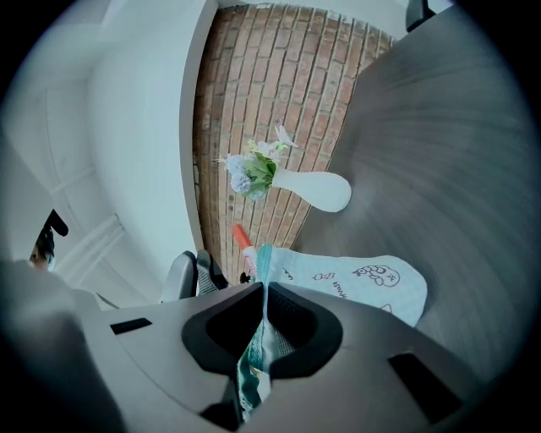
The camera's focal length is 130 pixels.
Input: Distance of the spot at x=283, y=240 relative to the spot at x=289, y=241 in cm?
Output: approx. 3.9 centimeters
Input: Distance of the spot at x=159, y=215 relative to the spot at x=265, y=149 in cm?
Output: approx. 94.8 centimeters
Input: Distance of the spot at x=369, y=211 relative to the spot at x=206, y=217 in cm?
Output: approx. 91.2 centimeters
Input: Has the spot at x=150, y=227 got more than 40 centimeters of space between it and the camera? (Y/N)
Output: Y
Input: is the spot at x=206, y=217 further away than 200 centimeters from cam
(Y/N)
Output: N
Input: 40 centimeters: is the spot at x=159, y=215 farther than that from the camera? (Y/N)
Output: Y
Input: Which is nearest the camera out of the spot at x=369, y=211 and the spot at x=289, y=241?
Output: the spot at x=369, y=211
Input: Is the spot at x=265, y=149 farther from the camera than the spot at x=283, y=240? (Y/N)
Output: N
